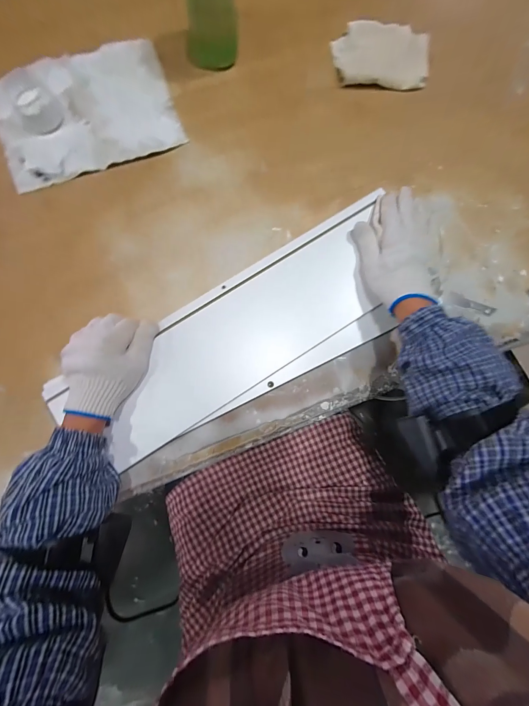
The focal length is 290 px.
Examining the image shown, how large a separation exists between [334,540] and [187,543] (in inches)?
8.69

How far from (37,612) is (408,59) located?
86.8 centimetres

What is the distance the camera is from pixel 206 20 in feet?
1.427

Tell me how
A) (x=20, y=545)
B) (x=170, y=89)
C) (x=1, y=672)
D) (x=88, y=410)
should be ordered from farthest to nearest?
1. (x=170, y=89)
2. (x=88, y=410)
3. (x=20, y=545)
4. (x=1, y=672)

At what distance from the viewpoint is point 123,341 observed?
0.358 meters

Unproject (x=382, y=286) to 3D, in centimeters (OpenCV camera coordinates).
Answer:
(15.4, -8.6, 38.7)

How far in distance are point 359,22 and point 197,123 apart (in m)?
0.326

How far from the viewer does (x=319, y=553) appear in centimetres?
38.1

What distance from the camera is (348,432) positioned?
48.2 centimetres

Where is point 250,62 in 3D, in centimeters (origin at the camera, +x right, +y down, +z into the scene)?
(-2.5, -49.1, 50.5)

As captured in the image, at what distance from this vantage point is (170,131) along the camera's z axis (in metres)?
0.471

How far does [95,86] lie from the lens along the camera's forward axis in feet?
1.552

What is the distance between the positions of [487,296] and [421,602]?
0.435 m

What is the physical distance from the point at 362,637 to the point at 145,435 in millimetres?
300

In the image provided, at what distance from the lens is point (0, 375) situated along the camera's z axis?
0.426m

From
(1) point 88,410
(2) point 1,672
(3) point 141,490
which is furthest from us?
(3) point 141,490

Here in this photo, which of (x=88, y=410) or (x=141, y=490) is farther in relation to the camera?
(x=141, y=490)

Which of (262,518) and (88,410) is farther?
(262,518)

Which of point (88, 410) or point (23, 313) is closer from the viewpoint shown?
point (88, 410)

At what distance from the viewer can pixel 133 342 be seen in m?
0.370

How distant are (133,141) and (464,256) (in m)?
0.550

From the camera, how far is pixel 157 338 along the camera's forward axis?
15.47 inches

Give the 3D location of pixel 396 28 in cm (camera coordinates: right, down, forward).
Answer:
(22.4, -55.1, 50.9)
